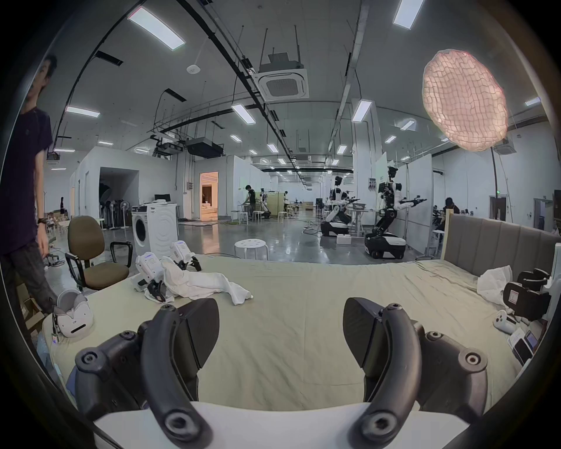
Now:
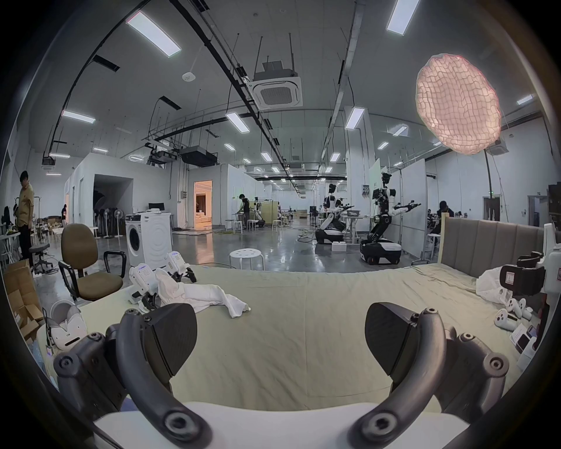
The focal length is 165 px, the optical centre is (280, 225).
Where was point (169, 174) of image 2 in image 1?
[175, 166]
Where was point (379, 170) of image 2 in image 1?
[385, 164]
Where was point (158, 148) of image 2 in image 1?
[163, 140]
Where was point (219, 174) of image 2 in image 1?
[225, 165]
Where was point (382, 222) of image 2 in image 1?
[388, 216]
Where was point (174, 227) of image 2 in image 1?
[180, 218]
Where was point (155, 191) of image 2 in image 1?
[161, 183]
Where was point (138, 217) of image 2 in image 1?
[144, 208]
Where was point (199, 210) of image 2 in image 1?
[205, 201]
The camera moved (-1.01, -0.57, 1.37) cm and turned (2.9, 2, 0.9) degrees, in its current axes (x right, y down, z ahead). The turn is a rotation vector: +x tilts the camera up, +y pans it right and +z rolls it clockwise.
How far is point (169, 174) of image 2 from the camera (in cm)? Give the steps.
In image 1: (175, 166)
Lens distortion: too large to triangulate
Depth ~ 642.9 cm
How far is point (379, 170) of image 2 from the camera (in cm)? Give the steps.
In image 1: (385, 164)
Lens distortion: too large to triangulate
Depth ~ 334.5 cm
